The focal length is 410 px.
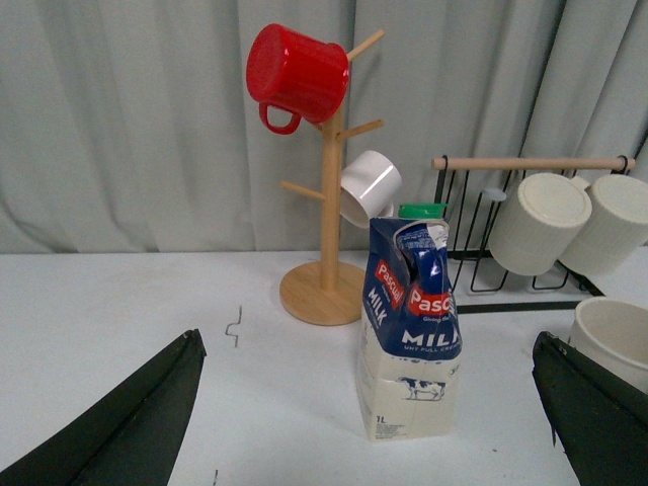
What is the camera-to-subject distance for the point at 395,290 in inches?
11.29

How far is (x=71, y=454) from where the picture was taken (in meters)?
0.062

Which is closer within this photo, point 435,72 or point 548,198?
point 548,198

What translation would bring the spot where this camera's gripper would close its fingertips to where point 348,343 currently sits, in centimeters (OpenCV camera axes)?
(1.9, 8.5, 35.3)

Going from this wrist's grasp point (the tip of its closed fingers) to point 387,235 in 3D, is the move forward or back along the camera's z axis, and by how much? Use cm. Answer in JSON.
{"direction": "forward", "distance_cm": 18.0}

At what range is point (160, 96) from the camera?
46.4 centimetres

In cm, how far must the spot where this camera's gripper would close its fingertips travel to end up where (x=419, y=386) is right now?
23.5

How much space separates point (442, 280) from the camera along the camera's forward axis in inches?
10.08

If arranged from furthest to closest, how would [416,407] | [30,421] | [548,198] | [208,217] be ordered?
[208,217] > [548,198] > [30,421] > [416,407]

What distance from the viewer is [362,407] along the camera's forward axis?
366mm

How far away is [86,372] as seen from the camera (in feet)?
1.365

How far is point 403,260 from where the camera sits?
26.8 centimetres

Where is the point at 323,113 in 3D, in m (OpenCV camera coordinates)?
(0.000, -0.125, 0.372)

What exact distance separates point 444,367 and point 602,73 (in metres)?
0.413

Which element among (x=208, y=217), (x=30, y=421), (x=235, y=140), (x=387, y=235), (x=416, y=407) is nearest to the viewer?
(x=387, y=235)

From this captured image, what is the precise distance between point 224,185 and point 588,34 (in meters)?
0.463

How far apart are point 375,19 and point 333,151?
0.476ft

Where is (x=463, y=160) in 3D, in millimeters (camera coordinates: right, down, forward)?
(161, -103, 465)

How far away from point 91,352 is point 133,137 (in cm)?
25.5

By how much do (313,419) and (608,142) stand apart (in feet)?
1.671

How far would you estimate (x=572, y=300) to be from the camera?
52.7cm

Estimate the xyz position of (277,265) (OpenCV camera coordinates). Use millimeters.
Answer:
(-67, 24, 590)

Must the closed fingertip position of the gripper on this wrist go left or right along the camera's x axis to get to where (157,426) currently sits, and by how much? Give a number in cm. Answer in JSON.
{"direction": "left", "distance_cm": 4.1}

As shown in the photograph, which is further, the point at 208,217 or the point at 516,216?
the point at 208,217

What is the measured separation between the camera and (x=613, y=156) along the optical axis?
539mm

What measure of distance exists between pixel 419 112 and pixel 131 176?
1.244ft
